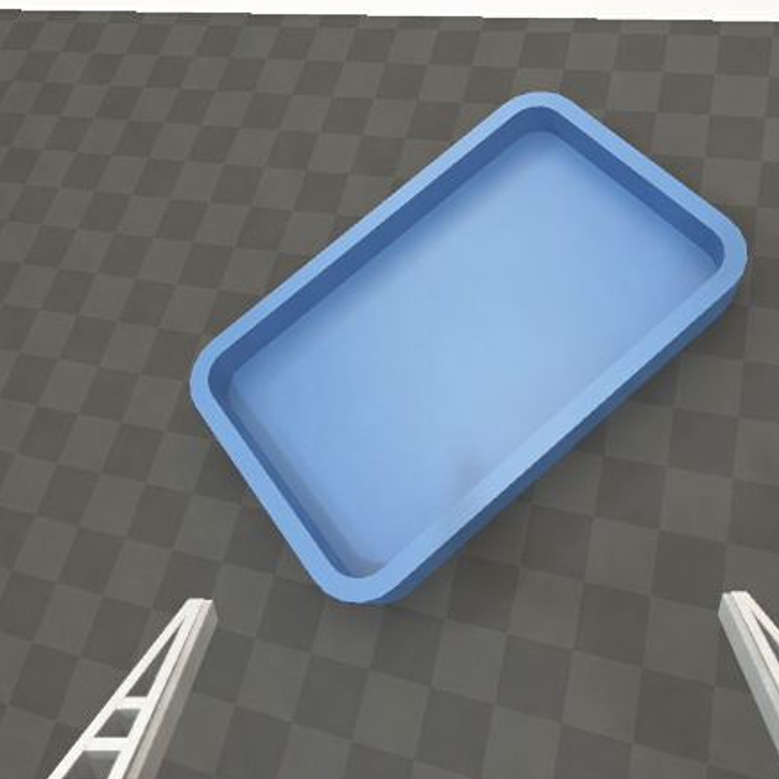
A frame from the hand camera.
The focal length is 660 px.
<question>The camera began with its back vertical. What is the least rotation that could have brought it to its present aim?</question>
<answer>65 degrees</answer>
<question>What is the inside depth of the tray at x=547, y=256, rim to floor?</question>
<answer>1.8 cm</answer>
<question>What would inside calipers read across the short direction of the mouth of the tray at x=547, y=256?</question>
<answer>12.3 cm</answer>
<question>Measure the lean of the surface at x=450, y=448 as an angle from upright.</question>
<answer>90 degrees</answer>
